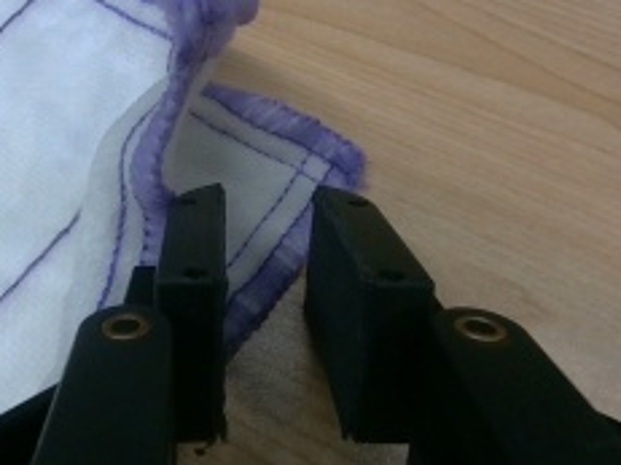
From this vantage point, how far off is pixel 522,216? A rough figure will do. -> 125 millimeters
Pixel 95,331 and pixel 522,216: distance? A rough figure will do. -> 90 millimeters
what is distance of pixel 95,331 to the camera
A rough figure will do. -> 66 millimeters
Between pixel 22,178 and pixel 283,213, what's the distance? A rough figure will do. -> 59 millimeters
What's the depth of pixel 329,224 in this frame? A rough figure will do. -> 88 millimeters
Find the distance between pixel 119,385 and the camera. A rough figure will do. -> 58 millimeters
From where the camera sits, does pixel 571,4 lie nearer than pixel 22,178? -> No
